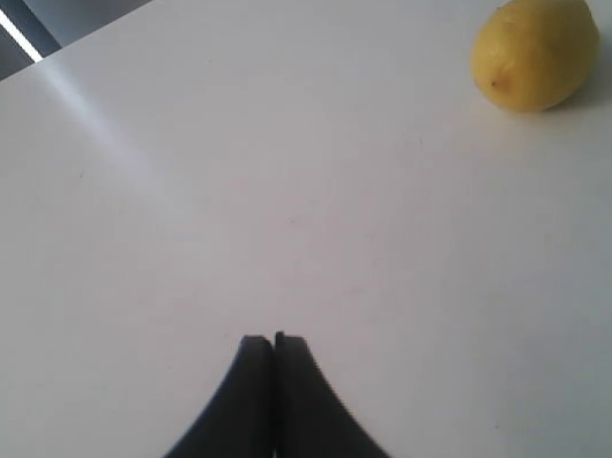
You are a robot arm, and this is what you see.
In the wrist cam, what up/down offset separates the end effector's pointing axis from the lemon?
0.055 m up
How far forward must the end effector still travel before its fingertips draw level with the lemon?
0.178 m
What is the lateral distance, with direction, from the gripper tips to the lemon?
0.124 m right
